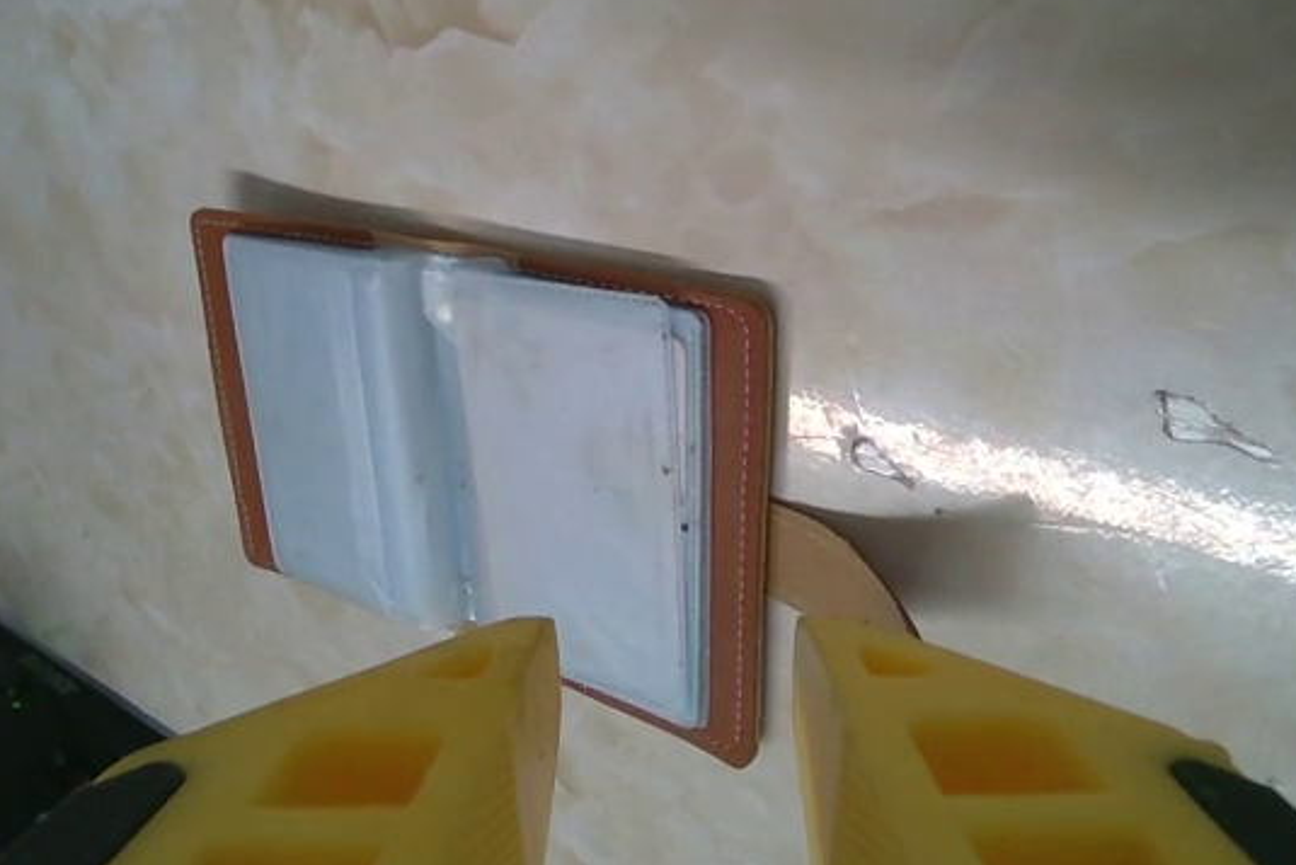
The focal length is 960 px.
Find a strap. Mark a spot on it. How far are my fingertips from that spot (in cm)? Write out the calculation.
Where the fingertips would meet: pixel (677, 661), depth: about 9.3 cm
Strap: pixel (819, 575), depth: about 18.1 cm
Forward = object depth - fingertip depth = 18.1 - 9.3 = 8.8 cm
Right of the fingertips: about 2.8 cm
Down from the fingertips: about 1.7 cm
Total distance = sqrt(forward^2 + right^2 + down^2) = sqrt(8.8^2 + 2.8^2 + 1.7^2) = 9.4 cm
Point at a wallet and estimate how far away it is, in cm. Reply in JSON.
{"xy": [485, 430], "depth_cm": 20.7}
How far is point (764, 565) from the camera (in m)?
0.187
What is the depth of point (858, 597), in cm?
17.6
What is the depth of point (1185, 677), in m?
0.151
